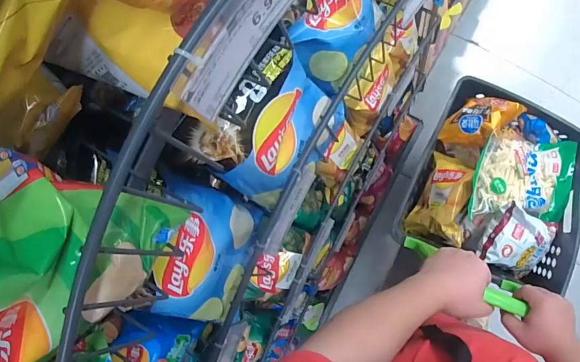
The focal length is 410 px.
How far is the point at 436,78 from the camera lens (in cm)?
139.9

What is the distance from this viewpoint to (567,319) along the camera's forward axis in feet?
1.49

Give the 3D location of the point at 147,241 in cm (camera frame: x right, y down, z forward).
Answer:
(-8.9, 3.1, 24.0)

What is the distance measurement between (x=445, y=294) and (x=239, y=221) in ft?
0.89

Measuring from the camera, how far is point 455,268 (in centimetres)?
49.1

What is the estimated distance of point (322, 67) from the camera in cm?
46.6

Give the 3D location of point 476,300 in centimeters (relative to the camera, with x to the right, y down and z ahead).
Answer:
(24.6, 16.0, 49.3)

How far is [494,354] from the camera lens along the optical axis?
15.07 inches

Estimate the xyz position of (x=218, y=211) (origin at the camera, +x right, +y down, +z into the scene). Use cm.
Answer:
(-7.4, 2.8, 41.7)

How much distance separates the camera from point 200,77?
0.620ft

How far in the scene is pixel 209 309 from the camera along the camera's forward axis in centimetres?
42.8

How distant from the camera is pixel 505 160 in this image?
0.80 meters

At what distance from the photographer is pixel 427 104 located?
1371mm
